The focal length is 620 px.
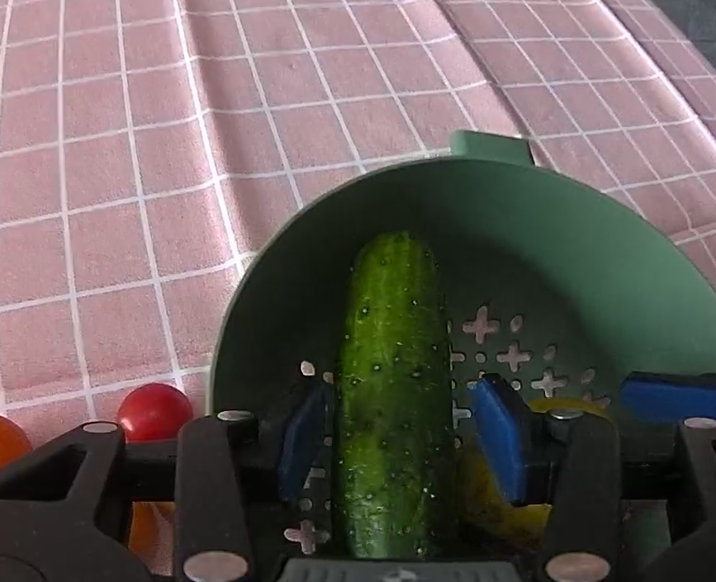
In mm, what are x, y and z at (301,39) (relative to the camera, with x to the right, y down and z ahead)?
(-36, -155, 358)

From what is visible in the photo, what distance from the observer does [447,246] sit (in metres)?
0.245

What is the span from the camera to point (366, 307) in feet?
0.606

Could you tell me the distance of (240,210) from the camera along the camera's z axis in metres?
0.281

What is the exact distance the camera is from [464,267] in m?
0.256

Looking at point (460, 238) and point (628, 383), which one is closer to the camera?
point (628, 383)

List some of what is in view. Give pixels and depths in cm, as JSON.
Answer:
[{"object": "bumpy green cucumber", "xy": [393, 394], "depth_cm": 15.9}]

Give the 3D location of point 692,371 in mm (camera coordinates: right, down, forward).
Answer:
(135, 35, 222)

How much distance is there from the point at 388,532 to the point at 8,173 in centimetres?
25.4

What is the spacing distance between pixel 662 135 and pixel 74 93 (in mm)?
378

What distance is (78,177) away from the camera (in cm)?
27.8

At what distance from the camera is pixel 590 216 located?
0.229 metres

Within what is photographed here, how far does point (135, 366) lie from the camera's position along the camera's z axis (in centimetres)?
23.9

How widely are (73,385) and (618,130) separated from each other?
35.2cm

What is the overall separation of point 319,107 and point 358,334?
0.189 metres

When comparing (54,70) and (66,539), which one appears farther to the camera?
(54,70)

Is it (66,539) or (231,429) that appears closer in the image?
(66,539)

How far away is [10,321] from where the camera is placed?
236mm
